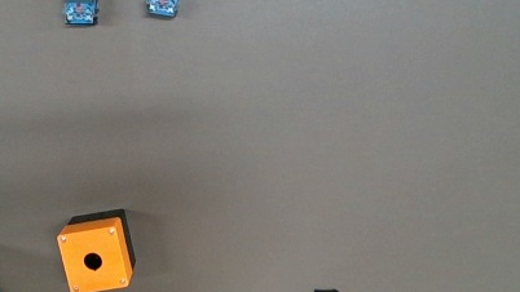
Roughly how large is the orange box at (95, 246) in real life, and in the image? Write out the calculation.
True size ≈ 9.2 cm
Edge pixels: (89, 215), (104, 290)
Apparent size = sqrt((104 - 89)^2 + (290 - 215)^2) = 76 px
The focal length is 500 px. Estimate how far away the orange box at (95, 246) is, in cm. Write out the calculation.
Distance = focal length * true size / apparent size = 500 * 9.2 / 76 = 60.5 cm
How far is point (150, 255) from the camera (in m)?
0.66
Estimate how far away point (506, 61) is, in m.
0.60
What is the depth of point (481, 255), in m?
0.64
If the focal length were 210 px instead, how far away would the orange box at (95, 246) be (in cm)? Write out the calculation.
Distance = focal length * true size / apparent size = 210 * 9.2 / 76 = 25.4 cm
